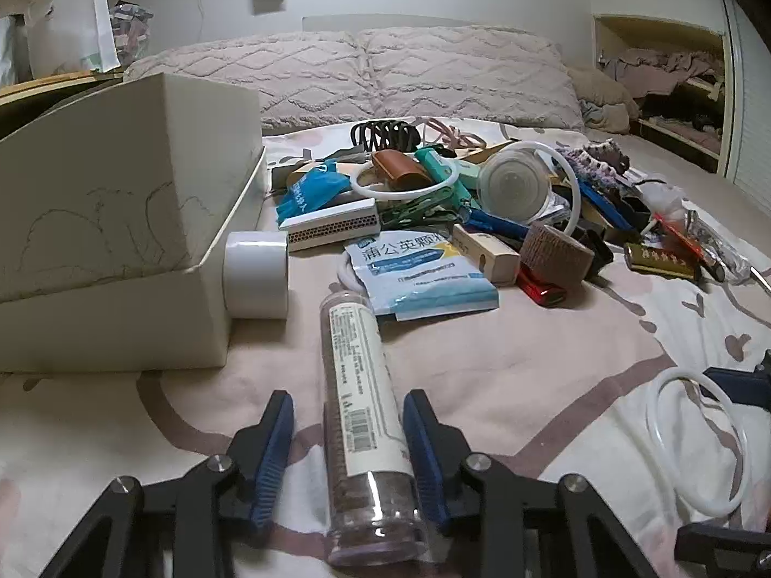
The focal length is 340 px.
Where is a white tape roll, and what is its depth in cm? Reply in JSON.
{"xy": [256, 274], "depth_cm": 14.1}
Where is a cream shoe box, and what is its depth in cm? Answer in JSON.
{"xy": [76, 246], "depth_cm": 9.4}
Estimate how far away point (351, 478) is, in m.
0.078
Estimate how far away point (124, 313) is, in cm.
11.4
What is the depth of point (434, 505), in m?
0.070
